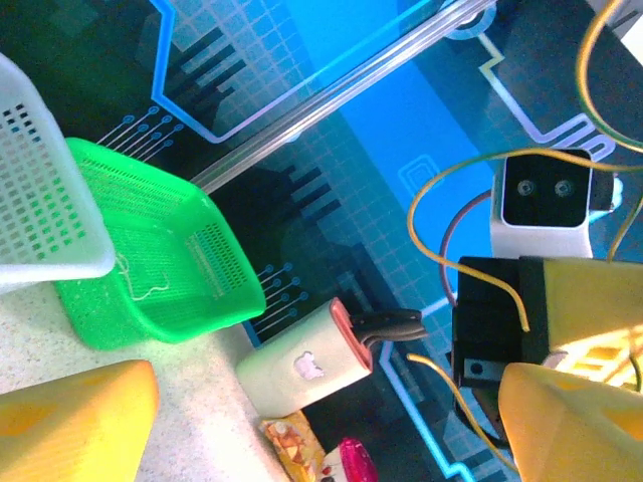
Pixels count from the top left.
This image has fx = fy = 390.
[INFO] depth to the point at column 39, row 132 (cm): 39.3
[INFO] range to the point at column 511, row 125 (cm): 78.7
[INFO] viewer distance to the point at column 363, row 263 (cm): 83.0
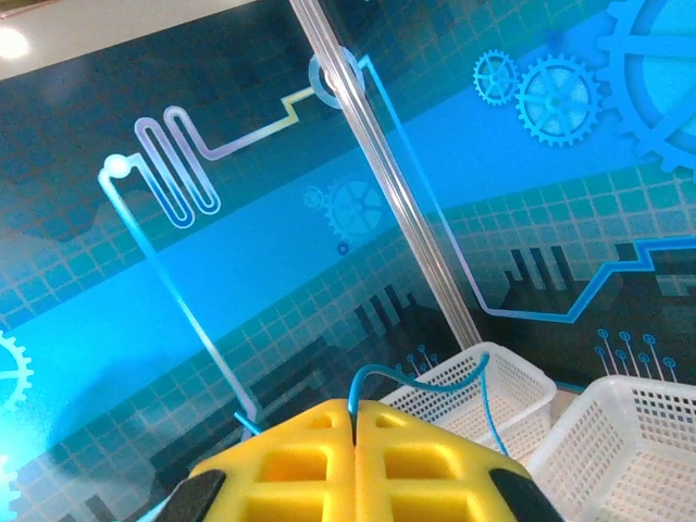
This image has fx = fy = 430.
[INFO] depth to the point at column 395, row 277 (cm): 95.5
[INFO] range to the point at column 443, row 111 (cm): 75.2
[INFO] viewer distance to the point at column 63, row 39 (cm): 68.4
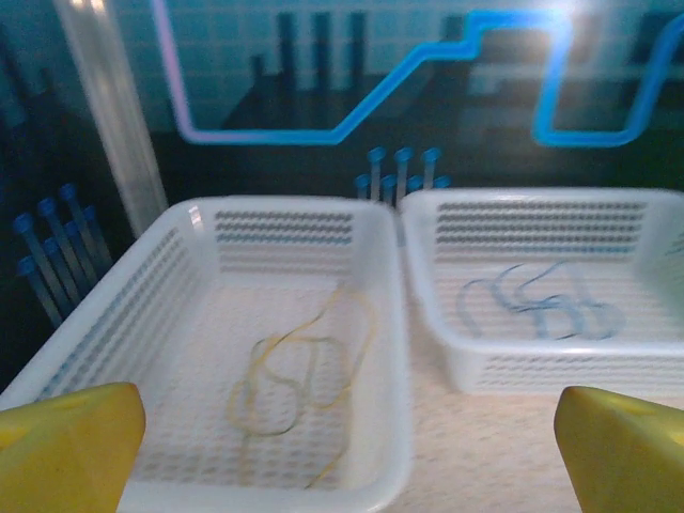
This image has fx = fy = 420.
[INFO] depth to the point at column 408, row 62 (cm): 50.2
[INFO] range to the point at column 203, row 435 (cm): 35.2
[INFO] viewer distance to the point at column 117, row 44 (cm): 50.9
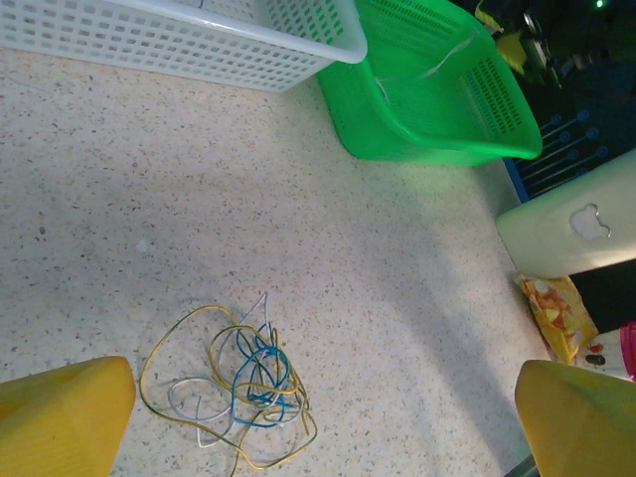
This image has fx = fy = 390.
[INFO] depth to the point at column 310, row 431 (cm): 31.1
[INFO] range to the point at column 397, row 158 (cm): 48.2
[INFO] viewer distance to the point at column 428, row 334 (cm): 43.0
